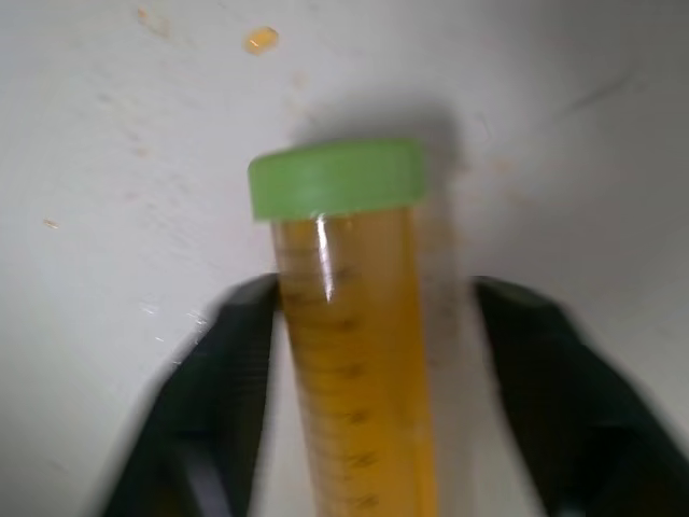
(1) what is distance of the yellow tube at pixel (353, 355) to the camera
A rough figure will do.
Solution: 9 cm
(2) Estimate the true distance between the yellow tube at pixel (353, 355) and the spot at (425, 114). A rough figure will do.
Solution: 6 cm
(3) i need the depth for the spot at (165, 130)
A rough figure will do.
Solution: 10 cm
